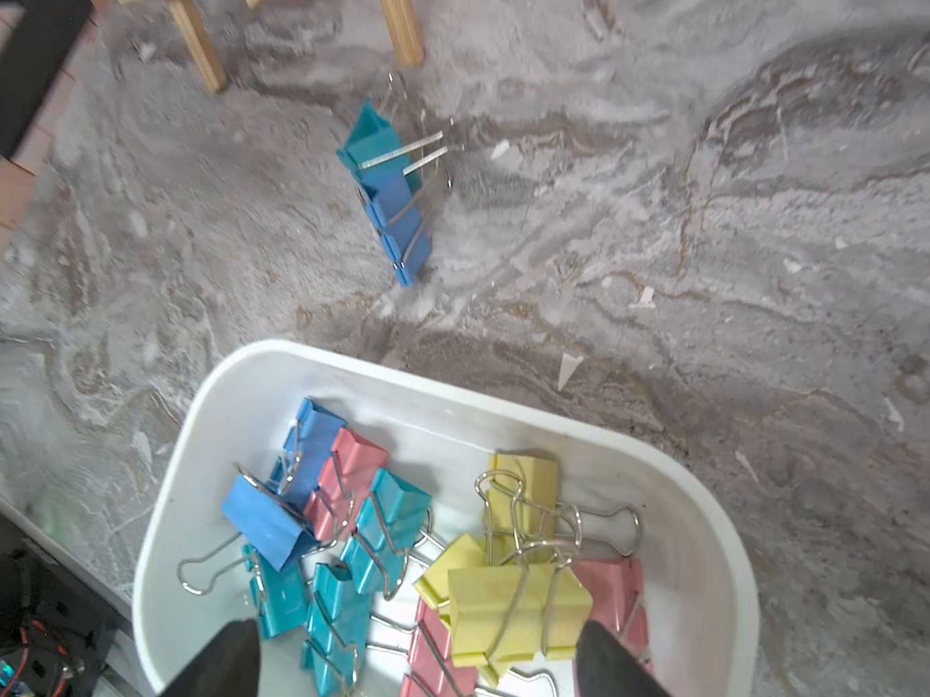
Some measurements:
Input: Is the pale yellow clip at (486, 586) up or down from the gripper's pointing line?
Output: Down.
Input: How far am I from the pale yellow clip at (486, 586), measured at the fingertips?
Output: 9.1 centimetres.
